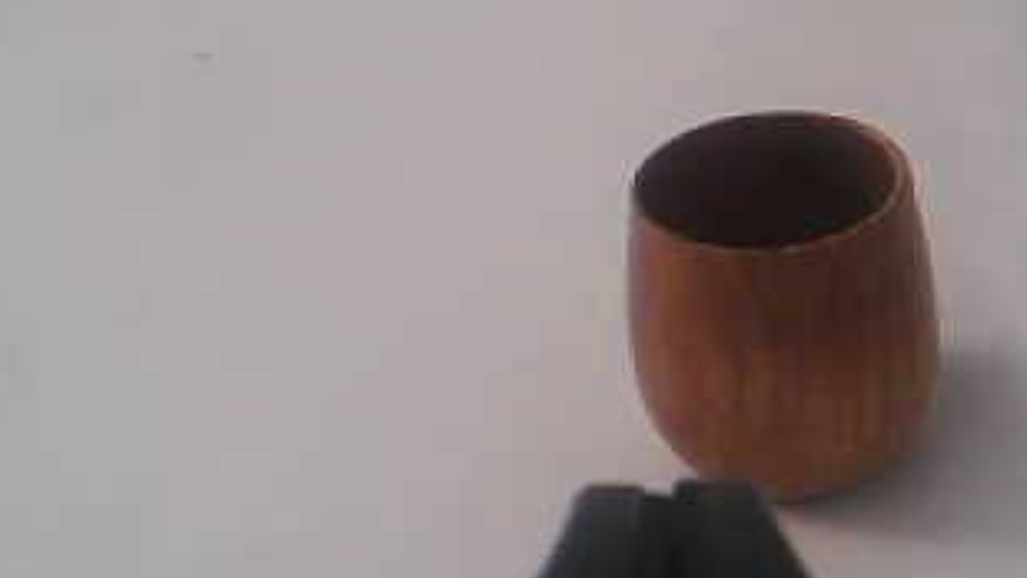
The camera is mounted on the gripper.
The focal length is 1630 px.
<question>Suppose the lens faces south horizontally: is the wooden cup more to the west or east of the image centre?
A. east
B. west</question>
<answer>B</answer>
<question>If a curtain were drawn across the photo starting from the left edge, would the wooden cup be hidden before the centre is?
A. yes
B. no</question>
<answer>B</answer>
